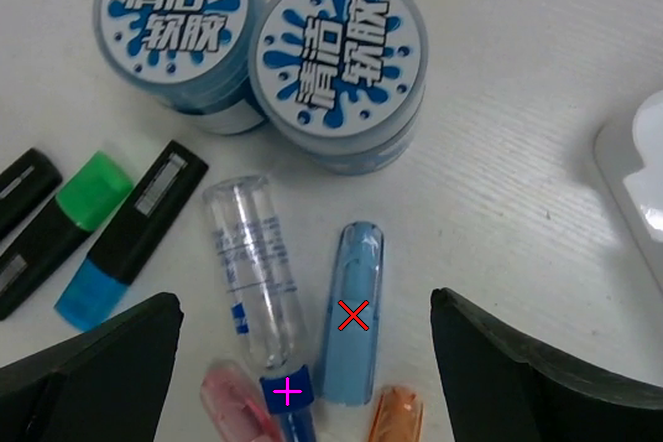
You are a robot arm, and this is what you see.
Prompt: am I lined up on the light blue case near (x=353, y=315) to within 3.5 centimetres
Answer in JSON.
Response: {"result": false}

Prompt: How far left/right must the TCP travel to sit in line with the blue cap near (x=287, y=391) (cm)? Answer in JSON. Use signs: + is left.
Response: {"left_cm": 1.0}

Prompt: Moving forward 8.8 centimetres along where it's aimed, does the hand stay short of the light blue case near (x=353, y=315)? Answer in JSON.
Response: {"result": false}

